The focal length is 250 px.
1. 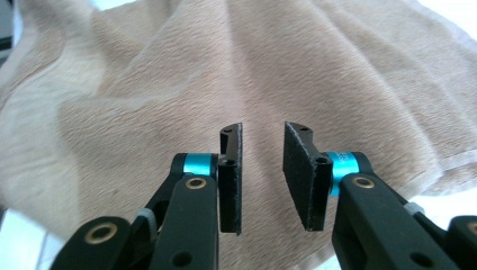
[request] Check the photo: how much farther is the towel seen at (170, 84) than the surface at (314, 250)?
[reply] About 53mm
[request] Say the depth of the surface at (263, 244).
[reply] About 154mm
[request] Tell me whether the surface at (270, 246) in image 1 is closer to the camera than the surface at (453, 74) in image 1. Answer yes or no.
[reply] Yes
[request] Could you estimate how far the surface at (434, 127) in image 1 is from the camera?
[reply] About 178mm
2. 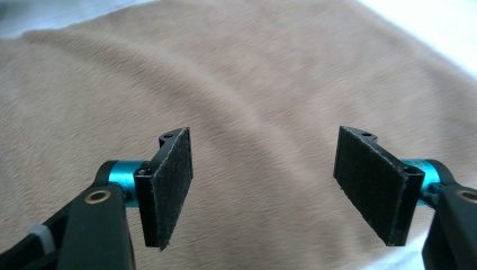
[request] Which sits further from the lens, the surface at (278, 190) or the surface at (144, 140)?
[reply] The surface at (144, 140)
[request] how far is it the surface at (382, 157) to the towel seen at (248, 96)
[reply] About 148mm
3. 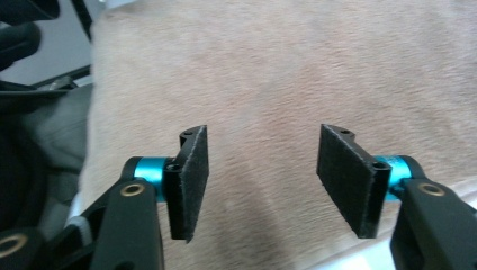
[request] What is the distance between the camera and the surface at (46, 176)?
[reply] About 283mm
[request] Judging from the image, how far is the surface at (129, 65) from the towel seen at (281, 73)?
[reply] About 155mm
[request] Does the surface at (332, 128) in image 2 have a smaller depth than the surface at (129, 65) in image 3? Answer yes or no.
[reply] Yes
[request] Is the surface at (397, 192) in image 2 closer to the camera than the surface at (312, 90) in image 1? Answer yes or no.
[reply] Yes
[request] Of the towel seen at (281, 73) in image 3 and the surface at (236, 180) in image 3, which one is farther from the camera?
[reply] The towel seen at (281, 73) in image 3
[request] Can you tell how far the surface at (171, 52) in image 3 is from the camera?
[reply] About 250mm
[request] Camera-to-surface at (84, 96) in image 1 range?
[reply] About 203mm
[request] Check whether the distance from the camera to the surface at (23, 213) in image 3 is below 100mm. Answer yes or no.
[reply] No
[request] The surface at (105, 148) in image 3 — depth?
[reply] About 190mm
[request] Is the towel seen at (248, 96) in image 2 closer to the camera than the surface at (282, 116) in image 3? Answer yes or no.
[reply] No
